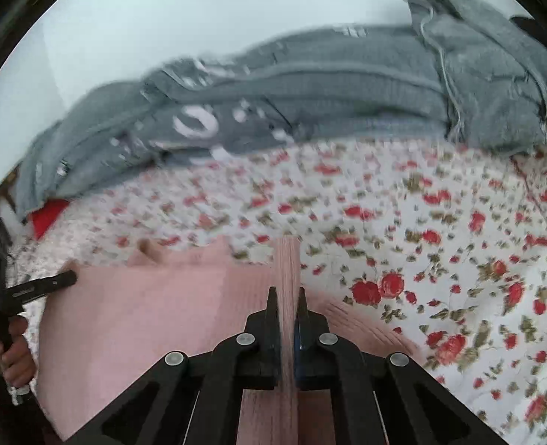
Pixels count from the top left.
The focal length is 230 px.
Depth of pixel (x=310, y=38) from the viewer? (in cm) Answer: 43.3 centimetres
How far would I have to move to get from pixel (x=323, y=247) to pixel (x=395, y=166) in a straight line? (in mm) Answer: 169 millimetres
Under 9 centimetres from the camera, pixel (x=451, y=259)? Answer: No
